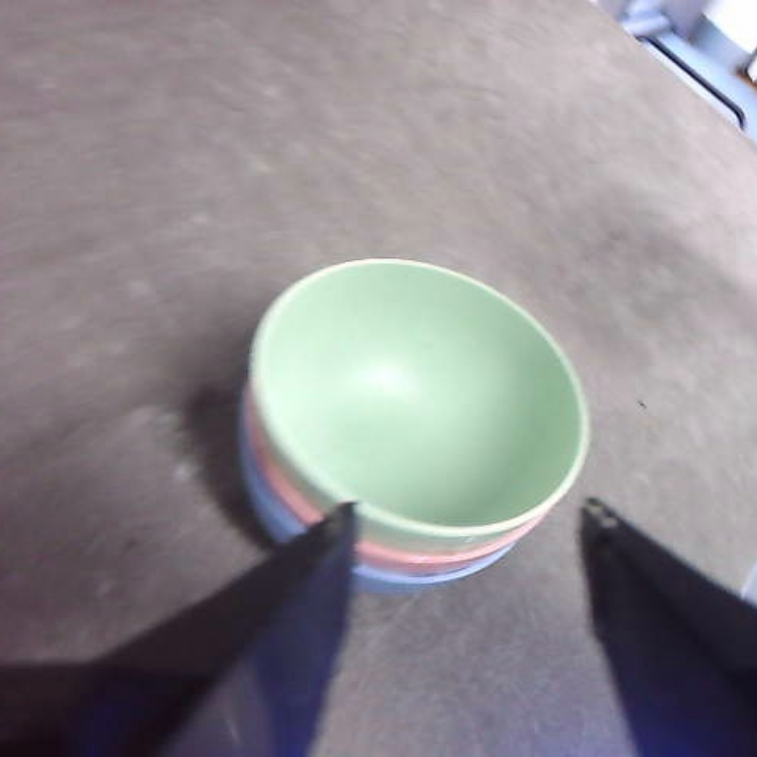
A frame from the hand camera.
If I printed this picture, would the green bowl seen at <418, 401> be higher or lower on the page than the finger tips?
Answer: higher
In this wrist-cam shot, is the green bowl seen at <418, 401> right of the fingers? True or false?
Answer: false
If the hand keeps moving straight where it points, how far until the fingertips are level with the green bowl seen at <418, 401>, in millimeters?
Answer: 255
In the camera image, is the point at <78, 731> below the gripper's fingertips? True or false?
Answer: true
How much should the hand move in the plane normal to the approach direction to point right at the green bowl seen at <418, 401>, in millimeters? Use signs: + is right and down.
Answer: -29, 79
